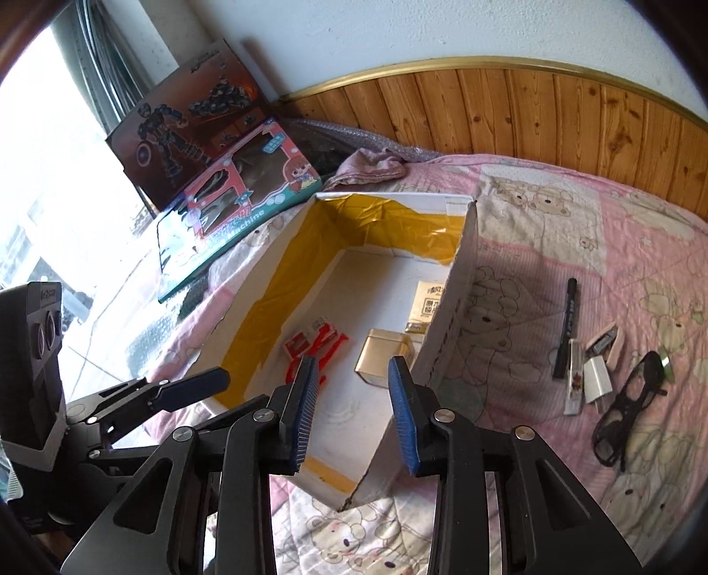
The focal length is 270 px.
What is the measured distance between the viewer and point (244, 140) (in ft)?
1.979

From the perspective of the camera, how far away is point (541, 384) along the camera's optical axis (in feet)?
0.732

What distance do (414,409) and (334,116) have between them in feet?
2.330

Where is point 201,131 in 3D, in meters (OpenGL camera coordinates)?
(-0.406, 0.443, -0.567)

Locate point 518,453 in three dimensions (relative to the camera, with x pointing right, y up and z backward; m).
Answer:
(0.049, -0.046, -0.058)

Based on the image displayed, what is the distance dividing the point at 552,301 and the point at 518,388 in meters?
0.121

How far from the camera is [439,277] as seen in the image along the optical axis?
1.168 ft

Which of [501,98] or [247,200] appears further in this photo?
[247,200]

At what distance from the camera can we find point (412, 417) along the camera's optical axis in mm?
81

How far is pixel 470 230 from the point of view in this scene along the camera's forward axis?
246mm

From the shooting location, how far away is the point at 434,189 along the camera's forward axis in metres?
0.477

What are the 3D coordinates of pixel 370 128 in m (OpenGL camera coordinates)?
(0.049, 0.399, -0.571)

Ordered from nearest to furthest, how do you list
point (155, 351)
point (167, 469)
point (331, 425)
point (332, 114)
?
point (167, 469)
point (331, 425)
point (155, 351)
point (332, 114)

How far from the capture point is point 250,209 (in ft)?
1.777

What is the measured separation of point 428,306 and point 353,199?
167mm

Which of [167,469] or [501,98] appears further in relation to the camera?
[501,98]

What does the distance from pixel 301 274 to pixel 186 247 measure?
0.383m

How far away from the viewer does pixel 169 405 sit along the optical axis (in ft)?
0.454

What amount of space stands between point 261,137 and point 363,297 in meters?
0.513

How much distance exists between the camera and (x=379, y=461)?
0.152m

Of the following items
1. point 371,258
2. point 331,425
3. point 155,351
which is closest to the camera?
point 331,425

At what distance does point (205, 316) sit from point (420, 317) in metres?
0.387

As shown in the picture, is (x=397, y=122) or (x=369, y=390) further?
(x=397, y=122)
